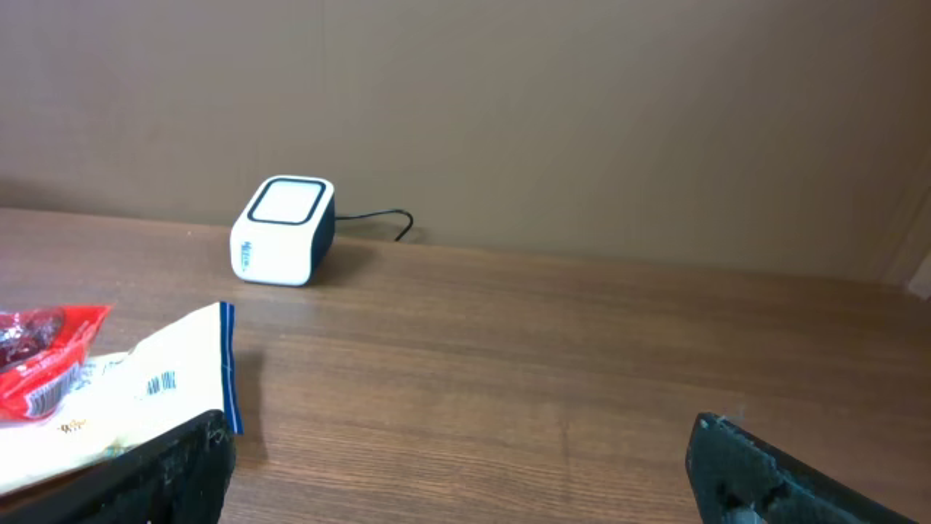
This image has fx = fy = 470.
Which half of the picture (left or right) would you mask so that the white barcode scanner disappears?

Left.

Always grabbing the leftmost remaining item in view, which of the printed barcode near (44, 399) or the white barcode scanner gets picked second?

The white barcode scanner.

Ranked by vertical place in the image, with rank 1 nearest the top edge, which of the white barcode scanner or the printed barcode has the higher-numbered rank?

The printed barcode.

Judging sizes from this photo as if everything were the same distance away, would you overestimate or underestimate the size of the white barcode scanner relative to the printed barcode?

Underestimate.

